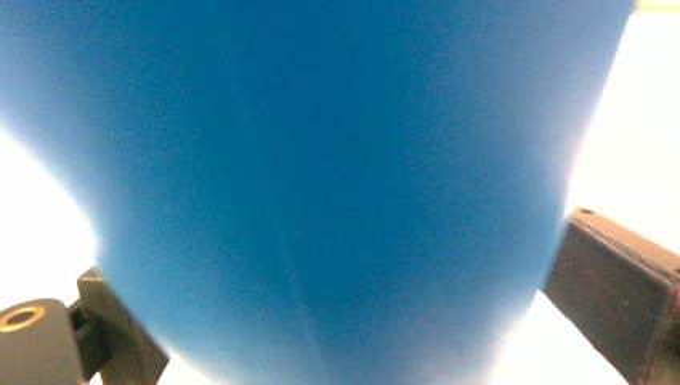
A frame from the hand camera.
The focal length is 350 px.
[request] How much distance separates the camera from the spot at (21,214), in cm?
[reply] 18.9
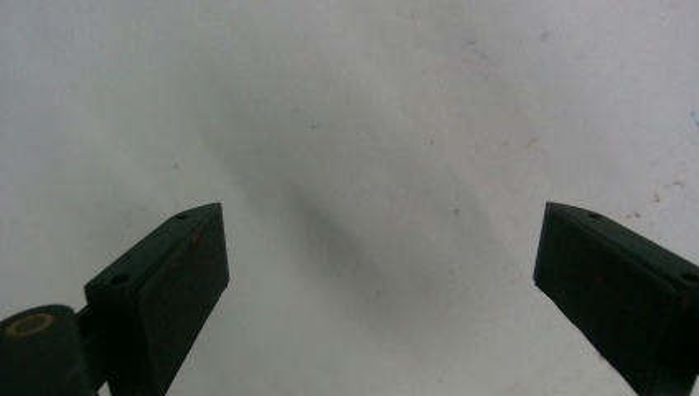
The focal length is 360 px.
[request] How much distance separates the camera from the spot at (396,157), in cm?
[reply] 12.4
